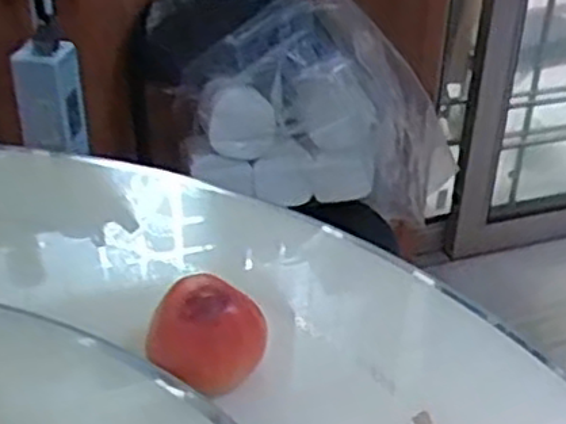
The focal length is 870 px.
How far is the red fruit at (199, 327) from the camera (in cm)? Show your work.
Edges: (159, 302), (258, 365)
Actual span ≈ 7.7 cm
Span in pixels = sqrt((258 - 159)^2 + (365 - 302)^2) = 117 px
Distance = focal length * actual span / span in pixels = 870 * 7.7 / 117 = 57.3 cm
